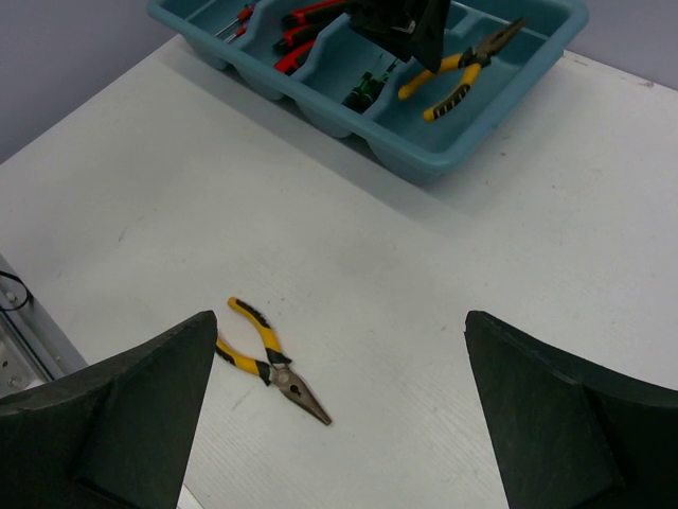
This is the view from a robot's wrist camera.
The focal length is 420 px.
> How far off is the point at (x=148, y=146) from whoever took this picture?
0.576 m.
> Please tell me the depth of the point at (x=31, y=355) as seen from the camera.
0.448 m.
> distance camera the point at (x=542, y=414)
0.092 m.
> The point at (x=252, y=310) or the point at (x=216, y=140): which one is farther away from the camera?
The point at (x=216, y=140).
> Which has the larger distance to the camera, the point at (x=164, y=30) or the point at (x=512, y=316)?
The point at (x=164, y=30).
